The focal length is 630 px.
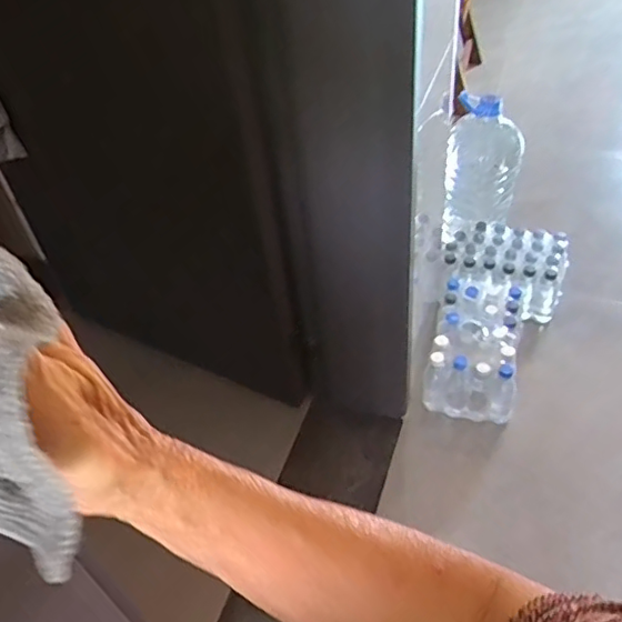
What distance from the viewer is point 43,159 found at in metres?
1.51

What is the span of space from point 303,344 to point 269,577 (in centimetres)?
115.9

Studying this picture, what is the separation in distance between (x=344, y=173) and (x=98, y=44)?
21.55 inches

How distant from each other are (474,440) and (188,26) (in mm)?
1140

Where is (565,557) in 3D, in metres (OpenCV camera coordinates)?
(0.507, 0.489, 1.250)

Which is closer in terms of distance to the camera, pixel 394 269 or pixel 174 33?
pixel 174 33

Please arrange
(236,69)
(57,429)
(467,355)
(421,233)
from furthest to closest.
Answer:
(421,233) → (467,355) → (236,69) → (57,429)

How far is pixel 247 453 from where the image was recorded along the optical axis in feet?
5.74

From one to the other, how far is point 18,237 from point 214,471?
5.368 ft

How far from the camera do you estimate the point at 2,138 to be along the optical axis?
1399 millimetres

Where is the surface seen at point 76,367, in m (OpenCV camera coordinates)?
(-0.089, 0.021, 0.240)

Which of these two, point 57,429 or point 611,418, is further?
point 611,418

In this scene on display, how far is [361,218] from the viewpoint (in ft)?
3.99

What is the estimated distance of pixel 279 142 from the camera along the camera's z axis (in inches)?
45.05

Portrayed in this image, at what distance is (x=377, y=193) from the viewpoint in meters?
1.15

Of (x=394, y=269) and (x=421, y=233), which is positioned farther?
(x=421, y=233)

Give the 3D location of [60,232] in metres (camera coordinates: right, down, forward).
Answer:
(-0.657, -0.205, 1.648)

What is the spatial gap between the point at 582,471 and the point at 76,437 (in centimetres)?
138.0

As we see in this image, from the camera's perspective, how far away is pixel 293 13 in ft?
3.16

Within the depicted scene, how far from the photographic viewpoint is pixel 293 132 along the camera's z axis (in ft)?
3.67

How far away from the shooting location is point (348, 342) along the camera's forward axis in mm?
1448

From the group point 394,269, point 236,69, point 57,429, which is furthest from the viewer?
point 394,269

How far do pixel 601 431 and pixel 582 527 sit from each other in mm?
259
